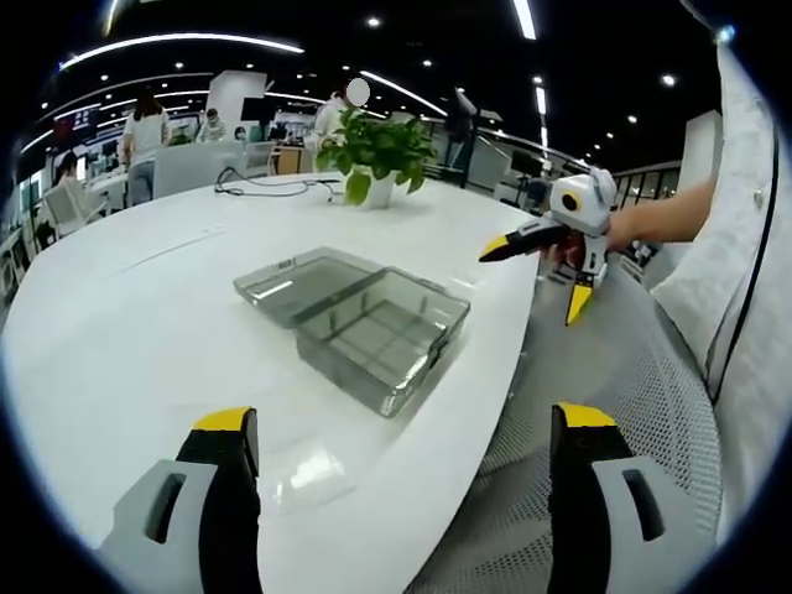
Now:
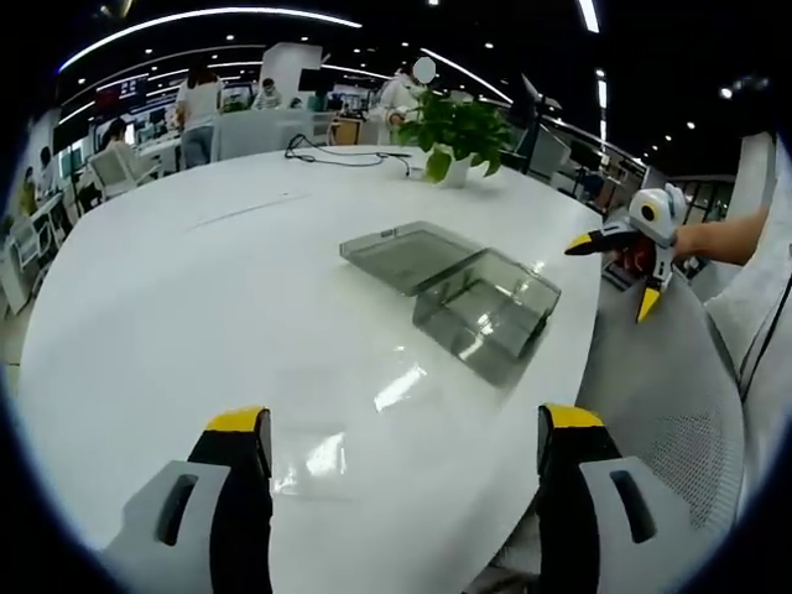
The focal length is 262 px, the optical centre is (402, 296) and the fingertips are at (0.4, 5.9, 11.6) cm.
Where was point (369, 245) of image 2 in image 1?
[266, 278]
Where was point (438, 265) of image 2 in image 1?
[330, 292]
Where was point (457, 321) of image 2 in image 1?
[338, 351]
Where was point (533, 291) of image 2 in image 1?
[438, 307]
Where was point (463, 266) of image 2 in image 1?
[356, 290]
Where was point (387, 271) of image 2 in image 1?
[274, 304]
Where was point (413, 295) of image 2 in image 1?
[291, 327]
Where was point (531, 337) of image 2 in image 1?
[431, 357]
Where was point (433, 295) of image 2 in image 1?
[317, 324]
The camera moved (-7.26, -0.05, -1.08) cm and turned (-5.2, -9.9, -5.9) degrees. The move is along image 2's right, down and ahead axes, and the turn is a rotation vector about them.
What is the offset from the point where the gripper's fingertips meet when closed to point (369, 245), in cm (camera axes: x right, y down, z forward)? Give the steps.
Match in image 1: (266, 278)
Lens distortion: too large to triangulate
Depth by eye: about 32.3 cm
Right of the camera = (x - centre x) * depth / focal length = (369 - 402) * 32.3 / 262 = -4.1 cm
Down from the camera = (y - centre y) * depth / focal length = (245 - 296) * 32.3 / 262 = -6.3 cm
Offset = (right, down, depth) - fingertips = (-4.1, -6.3, 32.3) - (0.4, 5.9, 11.6) = (-4.5, -12.2, 20.7) cm
If I closed now, would that point be between the fingertips? no
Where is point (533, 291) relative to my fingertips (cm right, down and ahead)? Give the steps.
Match in image 1: (438, 307)
Lens distortion: too large to triangulate
Depth by eye: about 31.0 cm
Right of the camera: about 17.2 cm
Down from the camera: about -0.7 cm
Offset = (right, down, depth) - fingertips = (17.2, -0.7, 31.0) - (0.4, 5.9, 11.6) = (16.8, -6.6, 19.4) cm
If I closed now, would that point be between the fingertips? no
